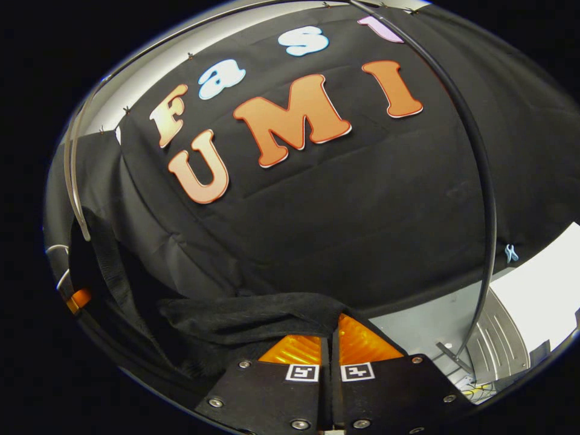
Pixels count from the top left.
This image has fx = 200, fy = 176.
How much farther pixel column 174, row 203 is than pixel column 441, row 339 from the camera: 392 millimeters.
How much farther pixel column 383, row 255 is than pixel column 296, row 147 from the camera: 125 millimeters.
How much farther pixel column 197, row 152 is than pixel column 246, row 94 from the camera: 130 millimeters.
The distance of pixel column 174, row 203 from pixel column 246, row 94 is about 708 millimeters.
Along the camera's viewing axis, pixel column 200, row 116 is 670 millimeters out.
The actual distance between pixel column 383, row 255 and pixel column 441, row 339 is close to 614 millimeters.
